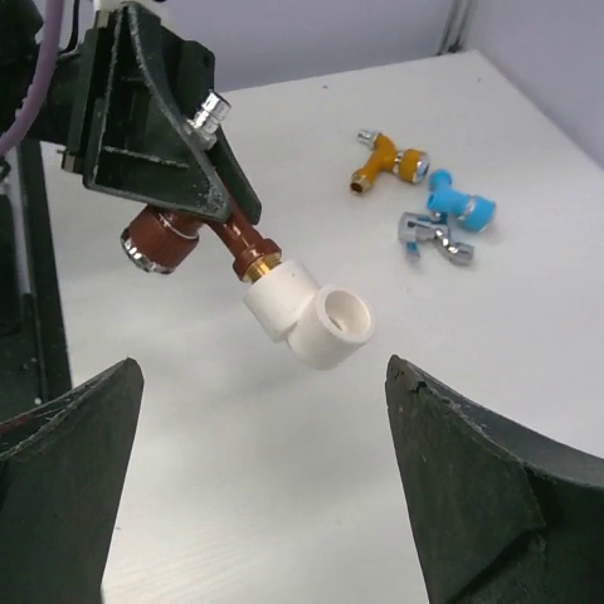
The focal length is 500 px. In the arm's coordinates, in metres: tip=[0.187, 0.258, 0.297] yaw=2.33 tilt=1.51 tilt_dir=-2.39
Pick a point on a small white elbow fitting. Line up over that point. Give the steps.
Small white elbow fitting: at (325, 321)
Going straight down, the gripper lands at: (240, 553)
Error right in the picture ~ 0.031 m
Error up in the picture ~ 0.059 m
Picture right, in the arm's axes = (cos(yaw), sin(yaw)) = (cos(2.33), sin(2.33)) = (-0.688, 0.725)
Picture up, in the arm's axes = (-sin(yaw), cos(yaw)) = (-0.725, -0.688)
Move = error right * picture right + error up * picture up = 0.031 * (-0.688, 0.725) + 0.059 * (-0.725, -0.688) = (-0.064, -0.018) m
New position = tip + move = (0.187, 0.258) + (-0.064, -0.018) = (0.123, 0.240) m
Distance to move = sqrt((-0.064)**2 + (-0.018)**2) = 0.066 m
Lined up already (within 0.02 m)? 0.066 >= 0.02, so no
